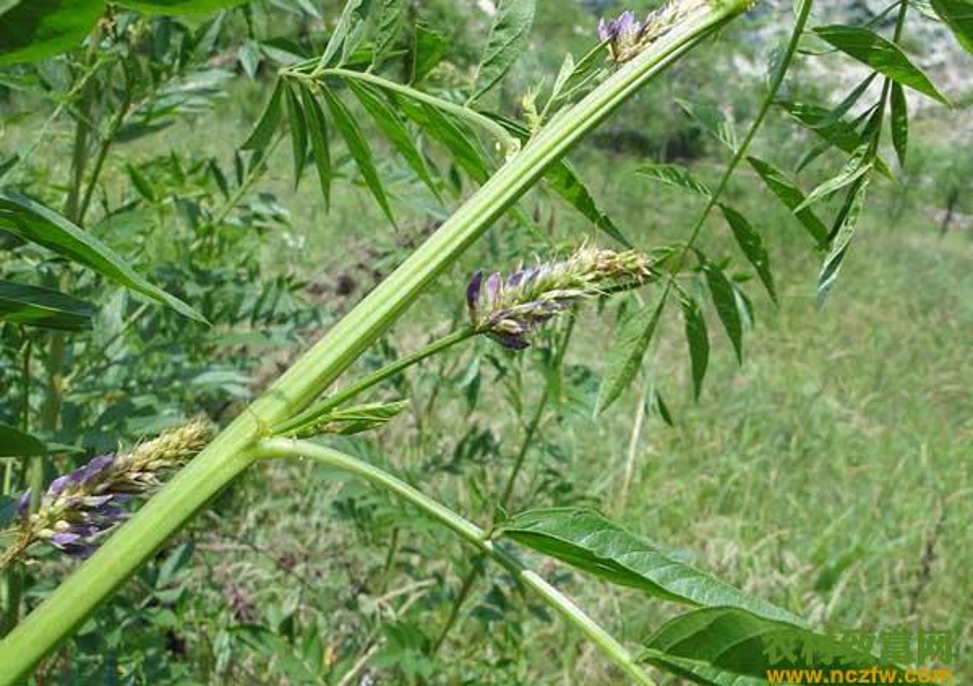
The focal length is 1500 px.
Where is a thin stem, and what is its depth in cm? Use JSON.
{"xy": [422, 98], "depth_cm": 34.5}
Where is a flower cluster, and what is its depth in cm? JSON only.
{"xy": [104, 490], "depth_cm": 29.1}
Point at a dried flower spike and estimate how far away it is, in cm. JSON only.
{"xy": [548, 291], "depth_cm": 30.0}
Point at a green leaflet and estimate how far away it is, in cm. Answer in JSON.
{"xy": [628, 560], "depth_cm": 28.7}
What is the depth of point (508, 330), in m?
0.30
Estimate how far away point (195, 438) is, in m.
0.29
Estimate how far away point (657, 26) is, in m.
0.31
